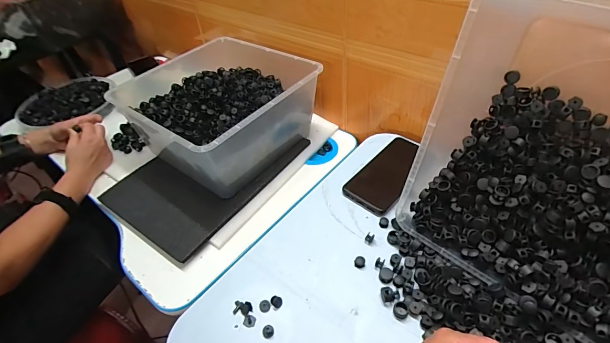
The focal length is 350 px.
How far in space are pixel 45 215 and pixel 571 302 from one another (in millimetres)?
737

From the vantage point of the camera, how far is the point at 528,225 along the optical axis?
0.411 meters

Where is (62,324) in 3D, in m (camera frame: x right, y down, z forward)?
(-0.463, 0.293, 0.664)

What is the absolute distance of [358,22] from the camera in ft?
1.949

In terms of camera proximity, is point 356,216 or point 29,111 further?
point 29,111

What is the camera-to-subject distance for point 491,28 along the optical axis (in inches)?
14.13

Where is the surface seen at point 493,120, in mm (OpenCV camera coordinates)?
(252, -68, 464)

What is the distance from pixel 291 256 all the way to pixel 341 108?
384 mm

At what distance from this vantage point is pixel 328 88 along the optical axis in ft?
2.376

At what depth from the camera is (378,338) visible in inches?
15.20

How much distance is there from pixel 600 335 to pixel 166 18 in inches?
57.70

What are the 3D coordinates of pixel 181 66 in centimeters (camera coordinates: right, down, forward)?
(-36.8, -31.2, 103.3)

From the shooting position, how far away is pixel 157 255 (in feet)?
1.782

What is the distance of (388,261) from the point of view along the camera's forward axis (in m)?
0.445

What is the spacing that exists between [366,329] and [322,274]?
3.33 inches

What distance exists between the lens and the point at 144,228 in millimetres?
577

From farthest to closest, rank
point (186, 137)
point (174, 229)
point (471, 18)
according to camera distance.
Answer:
point (186, 137) → point (174, 229) → point (471, 18)

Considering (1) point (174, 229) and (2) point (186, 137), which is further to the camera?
(2) point (186, 137)

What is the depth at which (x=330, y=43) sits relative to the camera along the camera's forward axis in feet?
2.150

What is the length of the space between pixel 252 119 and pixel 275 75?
0.229m

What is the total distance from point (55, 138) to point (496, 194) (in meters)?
0.812

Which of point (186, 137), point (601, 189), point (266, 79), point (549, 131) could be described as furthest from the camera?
point (266, 79)

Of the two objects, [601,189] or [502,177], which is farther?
[502,177]
